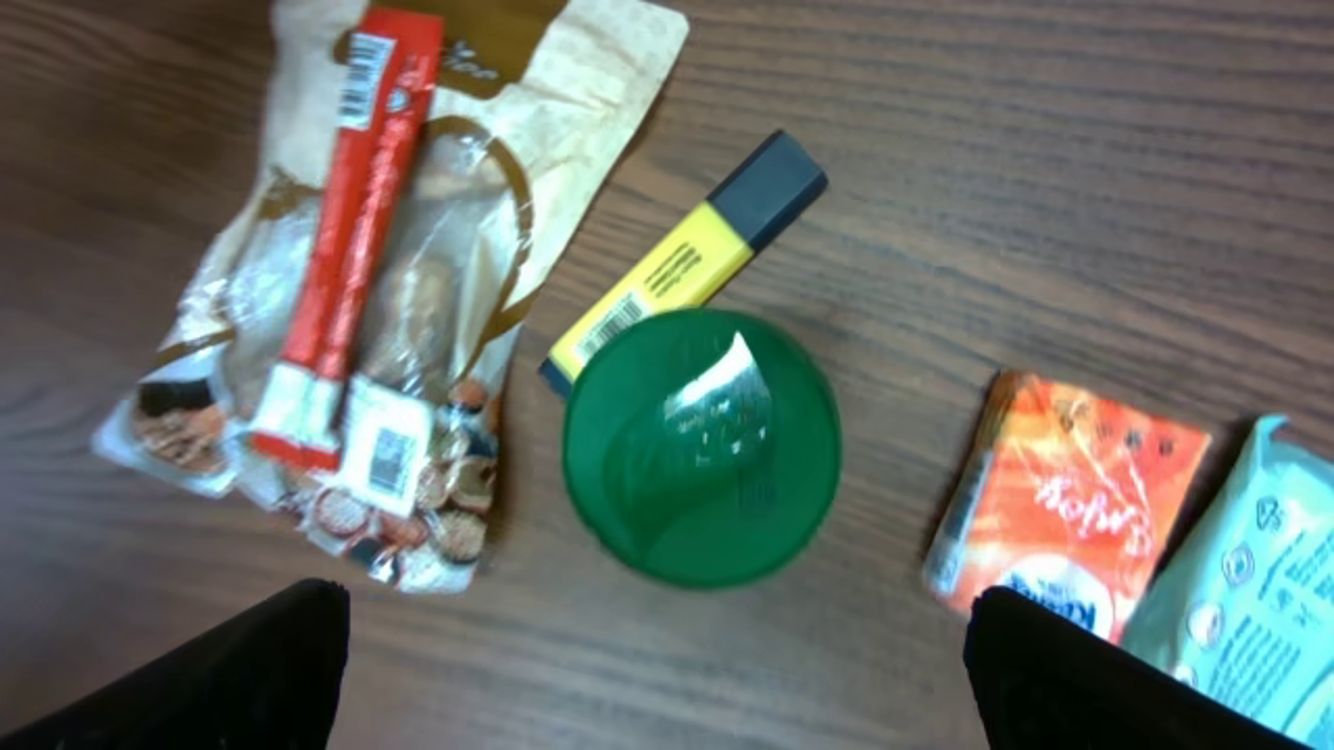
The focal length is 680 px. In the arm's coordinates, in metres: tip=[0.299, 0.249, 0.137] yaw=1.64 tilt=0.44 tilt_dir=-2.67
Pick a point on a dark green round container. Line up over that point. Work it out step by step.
Dark green round container: at (724, 542)
Where the gripper would land: (709, 517)
Gap right in the image ≈ 0.004 m
Gap up in the image ≈ -0.005 m
Image right, in the arm's axes = (cos(yaw), sin(yaw)) = (cos(1.64), sin(1.64)) = (-0.069, 0.998)
Image up, in the arm's axes = (-sin(yaw), cos(yaw)) = (-0.998, -0.069)
Move = gap right · image right + gap up · image up = 0.004 · (-0.069, 0.998) + (-0.005) · (-0.998, -0.069) = (0.005, 0.004) m
New position = tip + move = (0.299, 0.249) + (0.005, 0.004) = (0.304, 0.253) m
Length of the move = √(0.005² + 0.004²) = 0.006 m
Lined up before the move (within 0.02 m)? 0.006 < 0.02, so yes
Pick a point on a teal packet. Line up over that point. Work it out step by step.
Teal packet: at (1230, 628)
Where the gripper would land: (709, 517)
Gap right in the image ≈ 0.140 m
Gap up in the image ≈ -0.038 m
Image right, in the arm's axes = (cos(yaw), sin(yaw)) = (cos(1.64), sin(1.64)) = (-0.069, 0.998)
Image up, in the arm's axes = (-sin(yaw), cos(yaw)) = (-0.998, -0.069)
Move = gap right · image right + gap up · image up = 0.140 · (-0.069, 0.998) + (-0.038) · (-0.998, -0.069) = (0.028, 0.142) m
New position = tip + move = (0.299, 0.249) + (0.028, 0.142) = (0.327, 0.391) m
Length of the move = √(0.028² + 0.142²) = 0.145 m
Lined up before the move (within 0.02 m)? 0.145 ≥ 0.02, so no
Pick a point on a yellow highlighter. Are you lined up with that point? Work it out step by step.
Yellow highlighter: at (776, 184)
Where the gripper would land: (709, 517)
Gap right in the image ≈ 0.012 m
Gap up in the image ≈ 0.091 m
Image right, in the arm's axes = (cos(yaw), sin(yaw)) = (cos(1.64), sin(1.64)) = (-0.069, 0.998)
Image up, in the arm's axes = (-sin(yaw), cos(yaw)) = (-0.998, -0.069)
Move = gap right · image right + gap up · image up = 0.012 · (-0.069, 0.998) + 0.091 · (-0.998, -0.069) = (-0.092, 0.006) m
New position = tip + move = (0.299, 0.249) + (-0.092, 0.006) = (0.207, 0.255) m
Length of the move = √((-0.092)² + 0.006²) = 0.092 m
Lined up (within 0.02 m)? 0.092 ≥ 0.02, so no
